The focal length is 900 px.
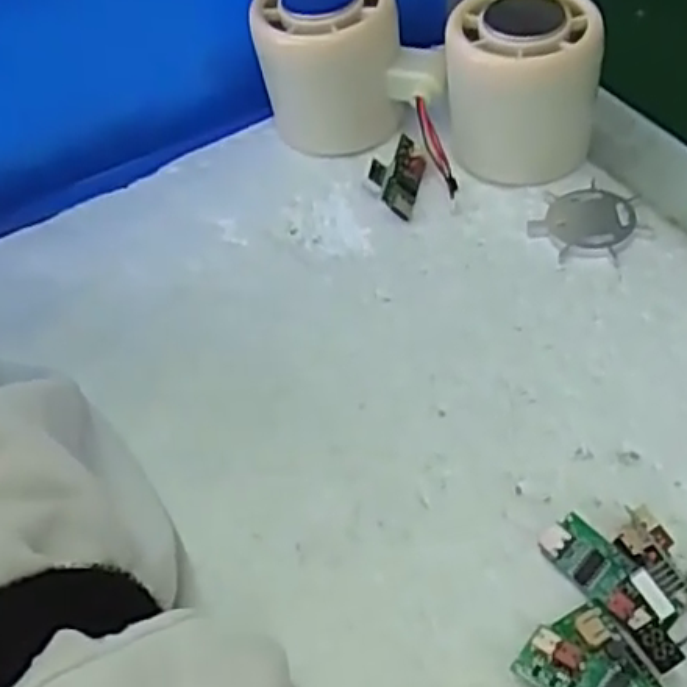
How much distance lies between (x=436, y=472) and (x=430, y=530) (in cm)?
1.9

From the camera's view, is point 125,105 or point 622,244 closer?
point 622,244

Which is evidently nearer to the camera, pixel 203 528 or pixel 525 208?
pixel 203 528

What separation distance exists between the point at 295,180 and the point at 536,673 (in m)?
0.215

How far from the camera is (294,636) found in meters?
0.240

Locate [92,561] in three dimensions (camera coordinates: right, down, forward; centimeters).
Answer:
(-5.7, 5.0, 21.2)

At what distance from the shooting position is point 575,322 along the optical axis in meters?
0.298

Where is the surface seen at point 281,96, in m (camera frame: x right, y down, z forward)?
(-0.024, -0.099, 0.366)

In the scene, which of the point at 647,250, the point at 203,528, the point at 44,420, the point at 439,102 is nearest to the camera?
the point at 44,420

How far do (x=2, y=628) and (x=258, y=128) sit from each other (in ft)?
0.814

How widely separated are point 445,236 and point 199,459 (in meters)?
0.122

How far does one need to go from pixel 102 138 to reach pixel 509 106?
16.5 centimetres

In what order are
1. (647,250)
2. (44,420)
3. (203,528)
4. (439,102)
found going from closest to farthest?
(44,420) < (203,528) < (647,250) < (439,102)

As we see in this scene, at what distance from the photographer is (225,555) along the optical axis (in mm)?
262

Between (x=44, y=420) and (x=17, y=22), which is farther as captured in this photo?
(x=17, y=22)

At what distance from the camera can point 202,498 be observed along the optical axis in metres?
0.276

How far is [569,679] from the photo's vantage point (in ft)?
0.711

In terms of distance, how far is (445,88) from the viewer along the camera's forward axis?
13.50 inches

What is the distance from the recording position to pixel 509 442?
273mm

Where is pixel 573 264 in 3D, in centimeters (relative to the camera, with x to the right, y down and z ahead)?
(8.0, -2.7, 31.0)

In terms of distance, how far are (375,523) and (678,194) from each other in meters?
0.182

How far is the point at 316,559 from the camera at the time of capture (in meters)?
0.258

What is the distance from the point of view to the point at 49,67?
1.138 ft
